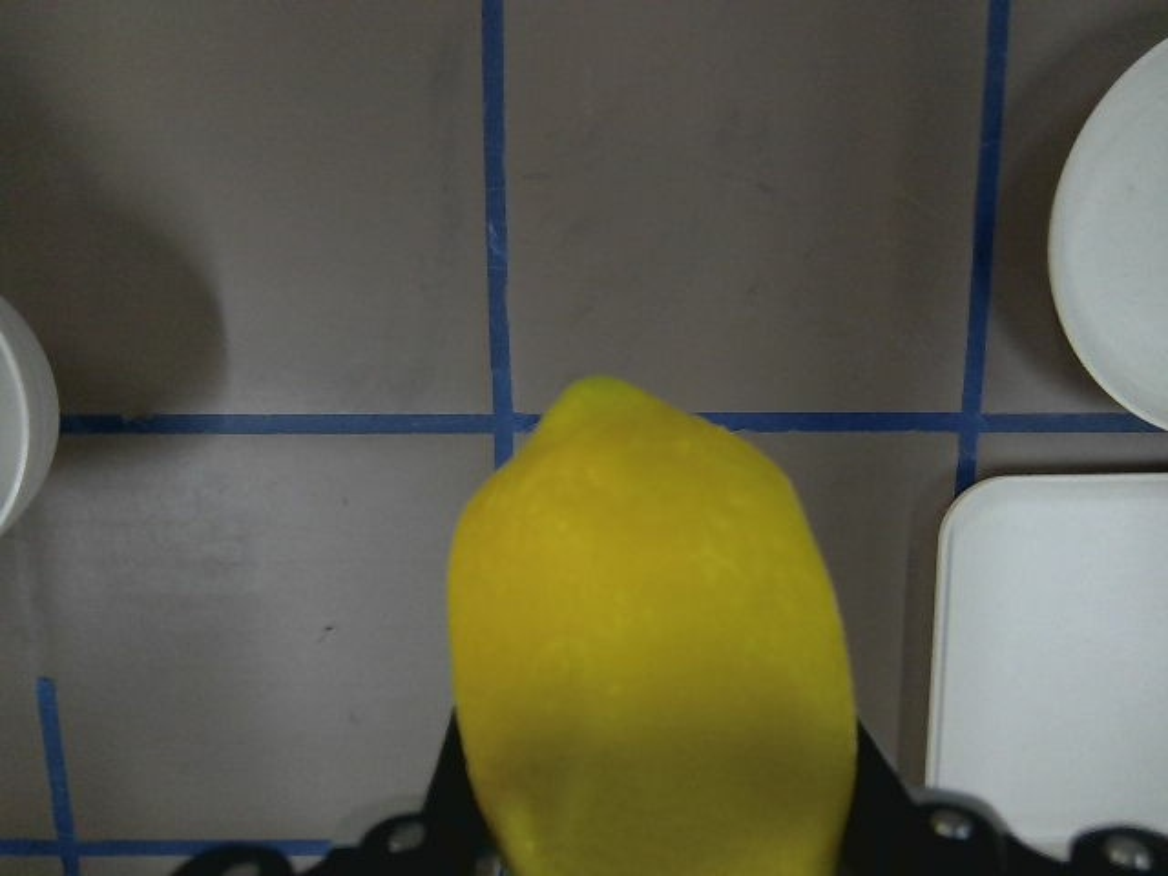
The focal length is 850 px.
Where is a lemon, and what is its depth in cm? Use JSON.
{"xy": [657, 619], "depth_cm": 12.2}
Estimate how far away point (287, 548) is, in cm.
44.0
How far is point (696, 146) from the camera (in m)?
0.405
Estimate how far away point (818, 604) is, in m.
0.132
